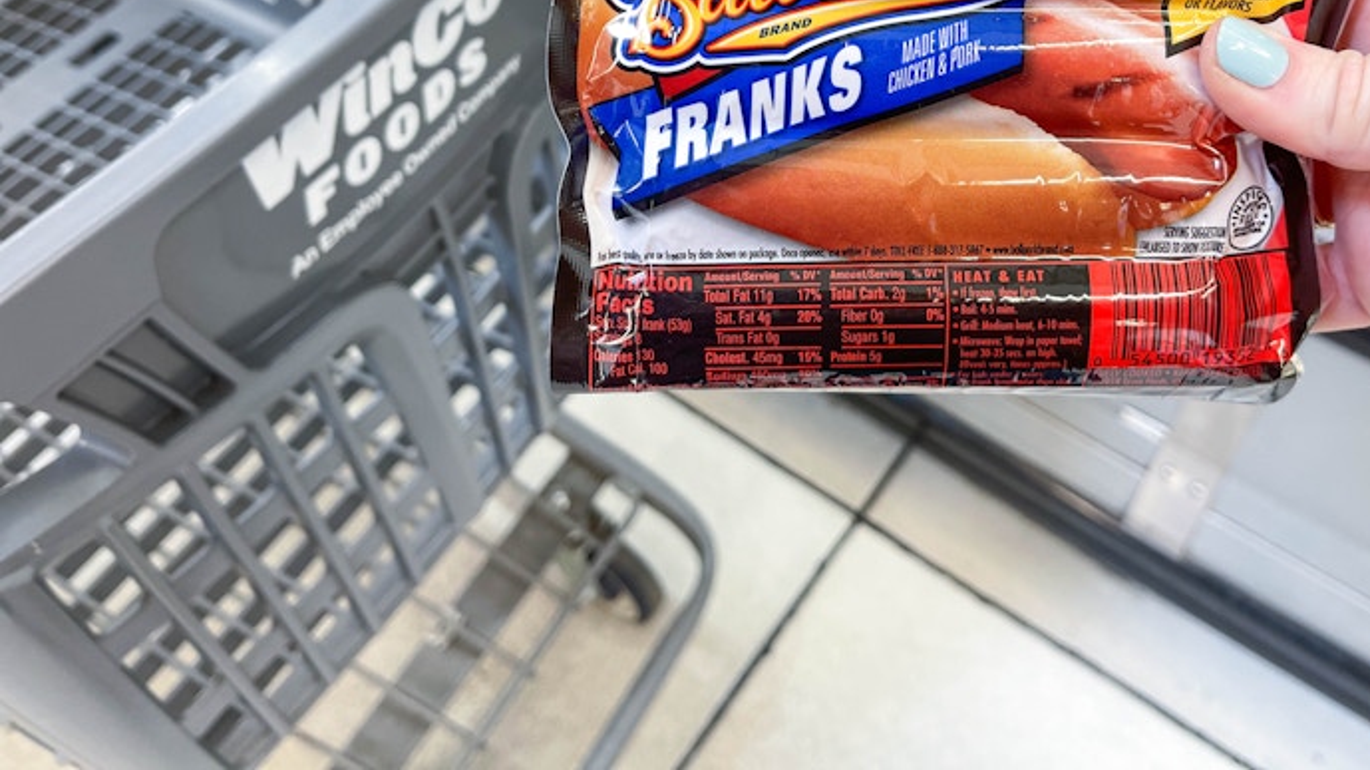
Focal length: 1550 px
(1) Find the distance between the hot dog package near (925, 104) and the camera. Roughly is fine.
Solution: 14 in
